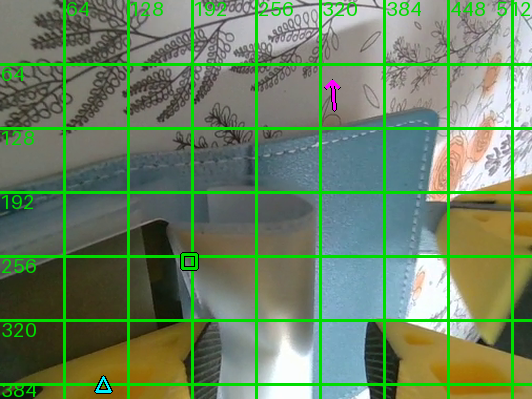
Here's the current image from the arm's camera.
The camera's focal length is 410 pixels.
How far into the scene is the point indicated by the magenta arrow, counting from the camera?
11.9 cm
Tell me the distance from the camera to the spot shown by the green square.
8.2 cm
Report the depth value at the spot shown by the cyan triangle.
7.2 cm
